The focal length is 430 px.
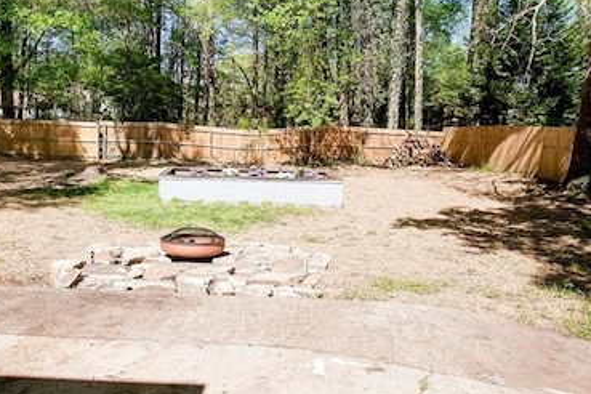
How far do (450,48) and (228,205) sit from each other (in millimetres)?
19016

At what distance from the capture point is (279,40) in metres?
15.6

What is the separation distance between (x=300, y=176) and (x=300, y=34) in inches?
321

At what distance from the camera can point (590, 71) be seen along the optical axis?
369 inches

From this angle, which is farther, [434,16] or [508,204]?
[434,16]

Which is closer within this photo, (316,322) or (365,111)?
(316,322)

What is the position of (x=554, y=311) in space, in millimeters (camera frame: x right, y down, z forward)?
(2103, 916, 4061)

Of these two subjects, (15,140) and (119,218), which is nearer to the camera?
(119,218)

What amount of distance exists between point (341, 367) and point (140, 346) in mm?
1275

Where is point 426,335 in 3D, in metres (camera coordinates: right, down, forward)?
(0.89, 0.95, 3.34)

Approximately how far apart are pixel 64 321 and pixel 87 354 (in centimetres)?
60

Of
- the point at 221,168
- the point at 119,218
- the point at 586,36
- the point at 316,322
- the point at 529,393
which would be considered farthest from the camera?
the point at 586,36

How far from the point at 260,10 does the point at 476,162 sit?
8868 millimetres

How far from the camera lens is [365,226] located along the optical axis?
698 cm

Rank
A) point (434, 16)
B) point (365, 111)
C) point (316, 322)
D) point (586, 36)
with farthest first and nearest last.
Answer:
1. point (434, 16)
2. point (365, 111)
3. point (586, 36)
4. point (316, 322)

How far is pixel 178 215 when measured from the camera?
6.93 meters

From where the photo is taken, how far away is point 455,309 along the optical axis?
154 inches

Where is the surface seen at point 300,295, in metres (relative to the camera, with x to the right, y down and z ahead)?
(0.01, 0.87, 4.05)

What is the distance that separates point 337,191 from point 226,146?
8.29 metres

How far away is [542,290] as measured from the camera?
179 inches

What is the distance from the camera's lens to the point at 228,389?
7.87ft

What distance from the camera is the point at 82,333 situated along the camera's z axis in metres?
2.93

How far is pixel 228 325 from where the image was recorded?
3.25 m
